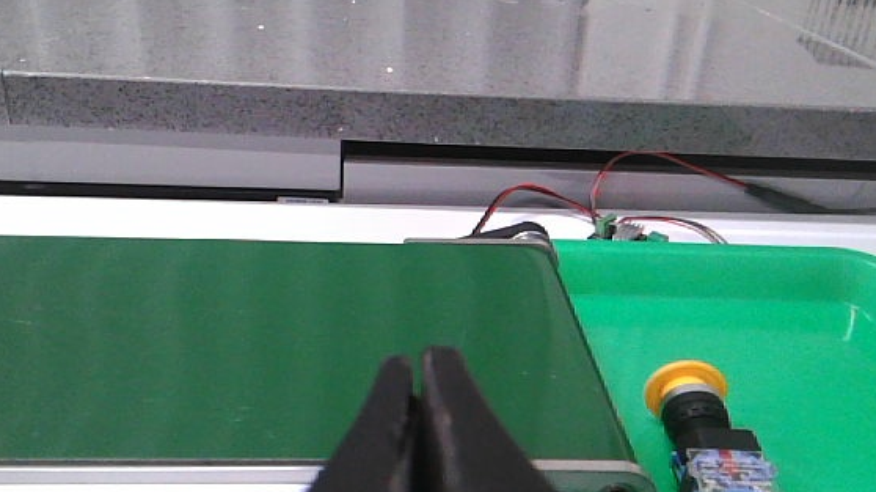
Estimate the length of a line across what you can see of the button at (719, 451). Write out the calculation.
Actual size: about 3.6 cm
Endpoints: (672, 464), (757, 441)
Size in the image = sqrt((757 - 672)^2 + (464 - 441)^2) = 88 px
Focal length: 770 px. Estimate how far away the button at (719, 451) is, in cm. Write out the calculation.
Distance = focal length * actual size / size in the image = 770 * 3.6 / 88 = 31.5 cm
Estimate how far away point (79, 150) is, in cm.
55.2
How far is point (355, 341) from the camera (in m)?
0.32
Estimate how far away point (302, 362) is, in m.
0.30
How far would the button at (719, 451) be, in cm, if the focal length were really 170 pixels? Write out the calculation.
Distance = focal length * actual size / size in the image = 170 * 3.6 / 88 = 7.0 cm
